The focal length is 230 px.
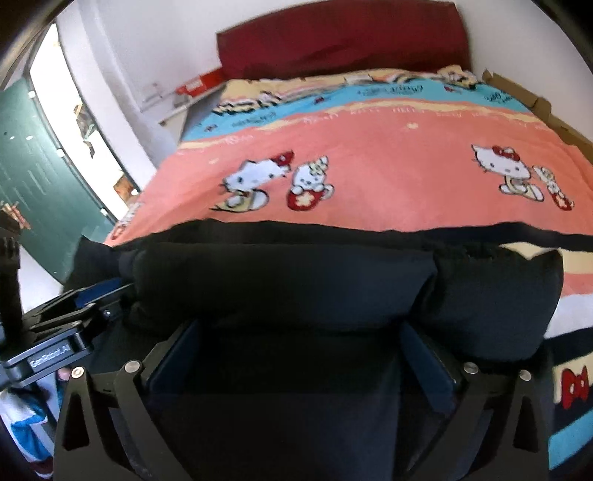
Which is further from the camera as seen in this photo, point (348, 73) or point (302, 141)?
point (348, 73)

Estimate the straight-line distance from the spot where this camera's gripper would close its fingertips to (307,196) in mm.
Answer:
282

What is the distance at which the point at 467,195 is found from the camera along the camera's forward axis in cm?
27.0

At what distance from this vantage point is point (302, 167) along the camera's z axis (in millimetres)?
430

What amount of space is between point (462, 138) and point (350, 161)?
281mm

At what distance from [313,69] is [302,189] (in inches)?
41.16

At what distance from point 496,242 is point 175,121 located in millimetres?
1418

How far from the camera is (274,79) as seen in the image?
1.02 metres

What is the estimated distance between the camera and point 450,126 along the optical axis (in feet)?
1.35

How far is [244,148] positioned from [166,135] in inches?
34.40

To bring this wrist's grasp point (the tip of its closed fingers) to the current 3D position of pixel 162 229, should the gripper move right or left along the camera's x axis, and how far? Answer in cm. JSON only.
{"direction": "left", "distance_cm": 28.4}

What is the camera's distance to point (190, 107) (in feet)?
3.17

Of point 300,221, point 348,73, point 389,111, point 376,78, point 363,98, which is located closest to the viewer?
point 300,221

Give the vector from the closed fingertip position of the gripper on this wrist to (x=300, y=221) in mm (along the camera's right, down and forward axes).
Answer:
(-2, -82, 223)

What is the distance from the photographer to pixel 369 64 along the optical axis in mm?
870

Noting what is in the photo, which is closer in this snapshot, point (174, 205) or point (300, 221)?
point (300, 221)

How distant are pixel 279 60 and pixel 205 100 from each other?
1.573 ft

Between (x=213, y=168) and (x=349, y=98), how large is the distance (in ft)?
1.69

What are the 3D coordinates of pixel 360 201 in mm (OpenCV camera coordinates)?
(92, -77, 339)

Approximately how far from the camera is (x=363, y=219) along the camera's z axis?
316 mm

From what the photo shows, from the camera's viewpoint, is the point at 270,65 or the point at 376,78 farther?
the point at 270,65

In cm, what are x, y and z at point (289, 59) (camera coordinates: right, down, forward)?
(-6.0, -104.9, 91.9)

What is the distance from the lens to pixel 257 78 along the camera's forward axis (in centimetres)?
102.8

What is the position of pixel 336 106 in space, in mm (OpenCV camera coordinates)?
(113, -458, 616)

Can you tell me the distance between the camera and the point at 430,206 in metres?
0.28

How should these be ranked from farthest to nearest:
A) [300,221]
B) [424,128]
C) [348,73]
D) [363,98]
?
[348,73], [363,98], [424,128], [300,221]
